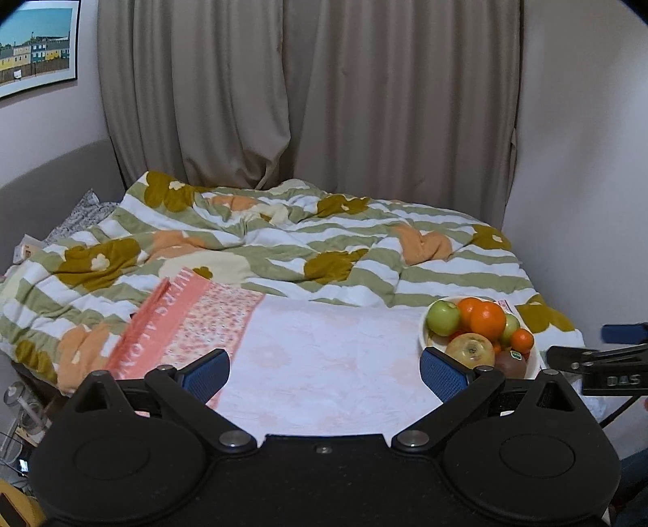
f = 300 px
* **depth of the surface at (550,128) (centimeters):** 82.3
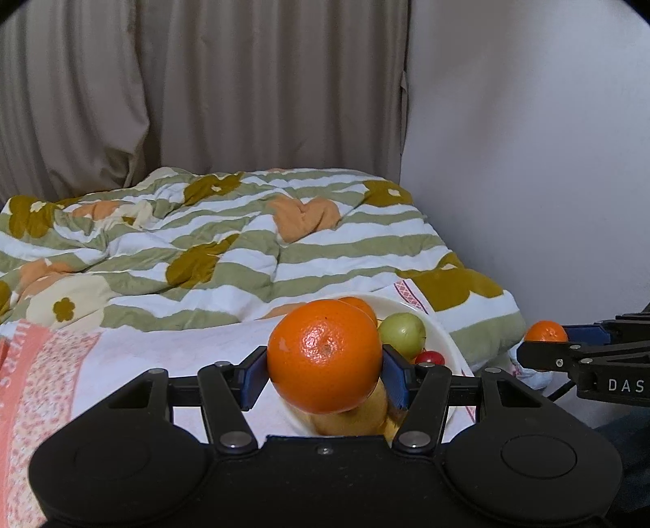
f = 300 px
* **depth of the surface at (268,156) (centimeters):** 127.1
